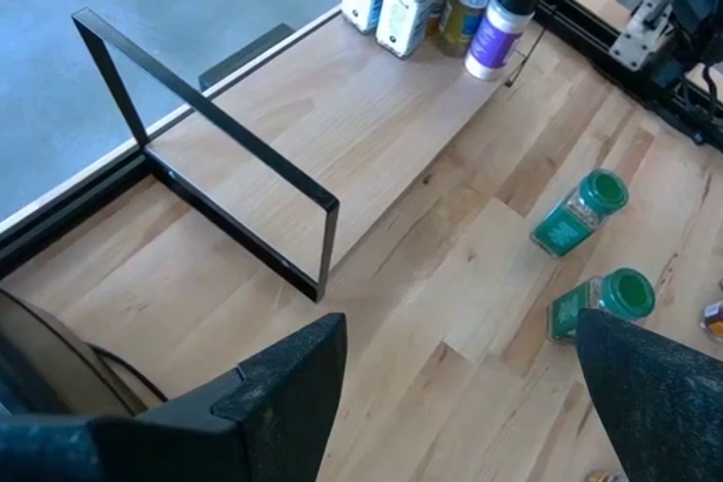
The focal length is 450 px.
For the tool tip to get to the wooden board located at (466, 419), move it 0.034 metres right, 0.224 metres down and 0.230 metres forward.
Ignoring sideways offset, the dark-lidded jar located at (595, 200) is ahead of the fingertips along the approach axis by 0.308 metres.
The off-center distance of the dark-lidded jar located at (595, 200) from the gripper centerline is 0.155 metres right.
